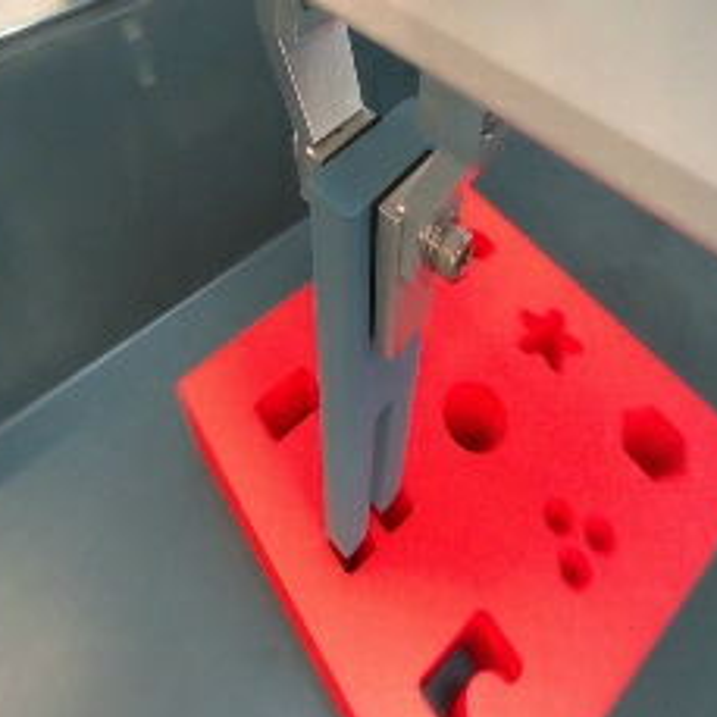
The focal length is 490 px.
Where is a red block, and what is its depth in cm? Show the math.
Location: (565, 493)
Endpoints: (294, 620), (687, 392)
Size in the image = √((687 - 294)² + (620 - 392)²) = 454 px
Physical size ≈ 23.5 cm
Depth = focal length · physical size / size in the image = 490 · 23.5 / 454 = 25.4 cm
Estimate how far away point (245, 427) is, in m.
0.26
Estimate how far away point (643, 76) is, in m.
0.06
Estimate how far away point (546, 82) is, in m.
0.07
